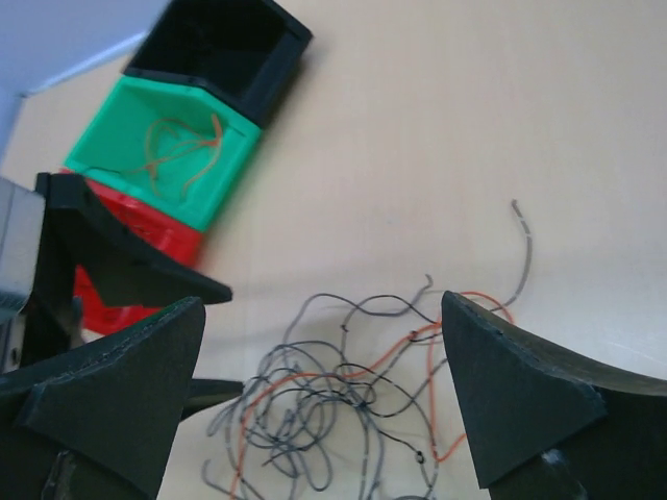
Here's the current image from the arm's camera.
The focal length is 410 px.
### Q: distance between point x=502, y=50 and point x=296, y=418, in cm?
36 centimetres.

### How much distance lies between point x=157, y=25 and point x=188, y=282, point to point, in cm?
37 centimetres.

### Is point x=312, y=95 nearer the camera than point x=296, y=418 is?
No.

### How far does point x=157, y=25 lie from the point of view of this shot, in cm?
47 centimetres.

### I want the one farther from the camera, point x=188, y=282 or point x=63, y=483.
Point x=188, y=282.

